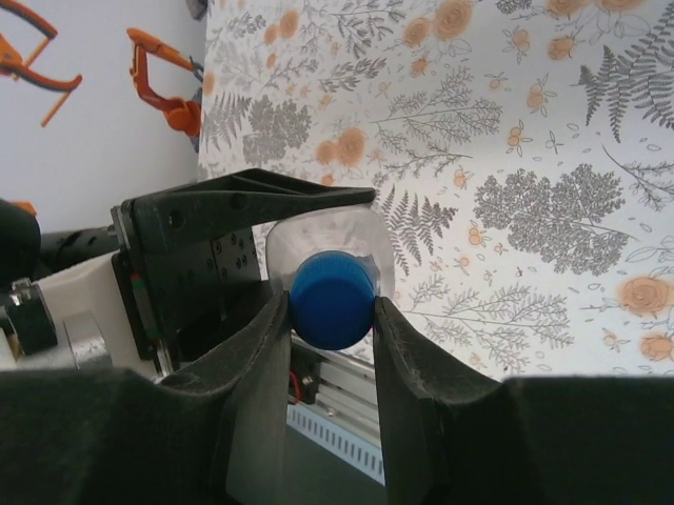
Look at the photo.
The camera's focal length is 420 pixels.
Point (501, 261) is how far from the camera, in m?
about 0.382 metres
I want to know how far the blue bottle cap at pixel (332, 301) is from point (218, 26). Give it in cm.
about 72.3 centimetres
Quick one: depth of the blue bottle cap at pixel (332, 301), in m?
about 0.134 metres
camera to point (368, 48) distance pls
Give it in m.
about 0.485 metres
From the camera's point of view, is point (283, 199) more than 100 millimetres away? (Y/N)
Y
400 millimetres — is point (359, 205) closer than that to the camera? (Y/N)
Y
